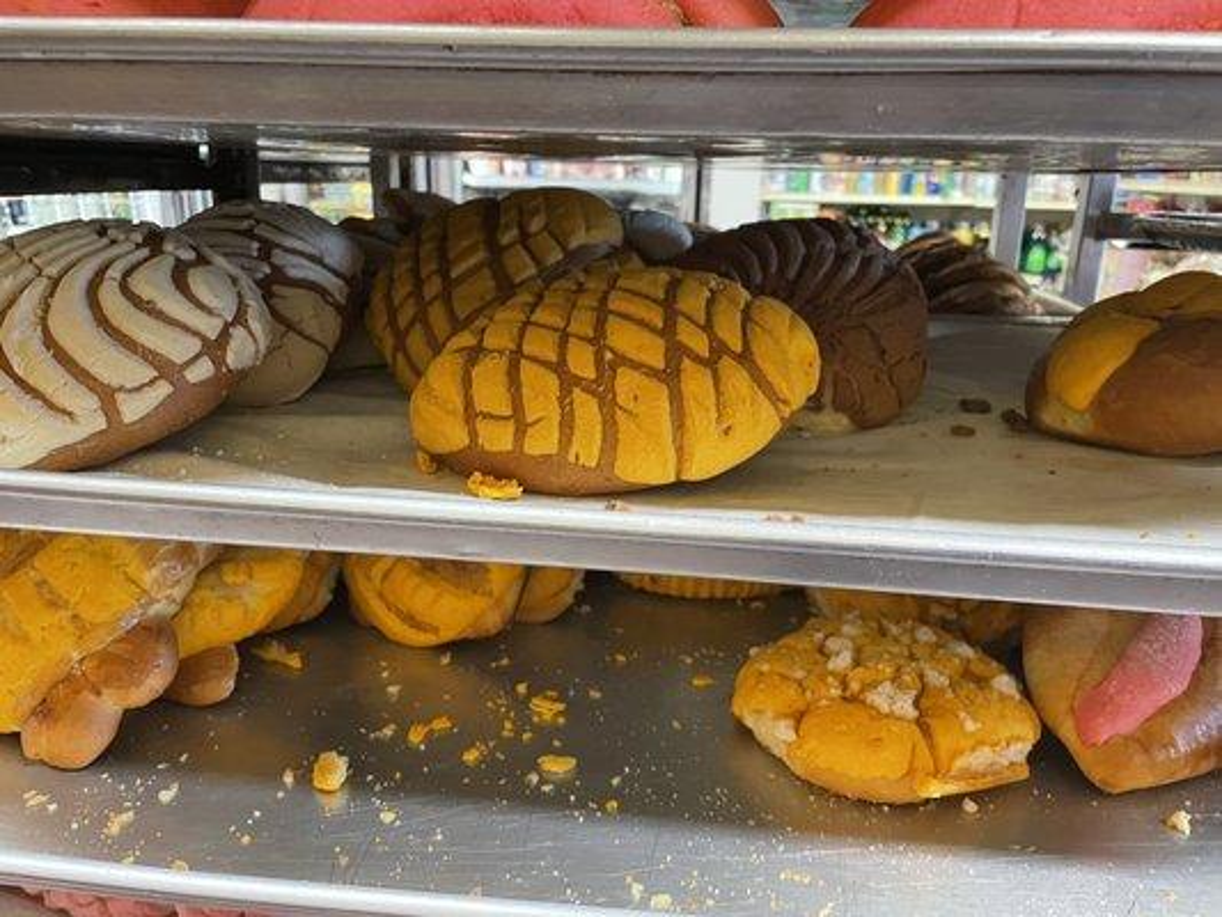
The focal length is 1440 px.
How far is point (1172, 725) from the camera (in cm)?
48.0
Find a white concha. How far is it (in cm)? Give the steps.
Location: (287, 287)
Edge pixels: (267, 205), (308, 388)
Apparent size = √((308 - 267)² + (388 - 205)²) = 188 px
True size ≈ 7.4 cm
Distance = focal length · true size / apparent size = 1440 · 7.4 / 188 = 56.7 cm
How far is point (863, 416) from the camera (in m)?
0.51
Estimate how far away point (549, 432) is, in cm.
43.6
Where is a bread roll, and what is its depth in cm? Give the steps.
Location: (617, 383)
Edge pixels: (411, 411), (815, 356)
Apparent size = √((815 - 411)² + (411 - 356)²) = 408 px
True size ≈ 12.6 cm
Distance = focal length · true size / apparent size = 1440 · 12.6 / 408 = 44.5 cm
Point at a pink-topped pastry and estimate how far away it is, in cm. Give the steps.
Location: (1129, 693)
Edge pixels: (1023, 631), (1220, 746)
Apparent size = √((1220 - 1023)² + (746 - 631)²) = 228 px
True size ≈ 7.7 cm
Distance = focal length · true size / apparent size = 1440 · 7.7 / 228 = 48.6 cm
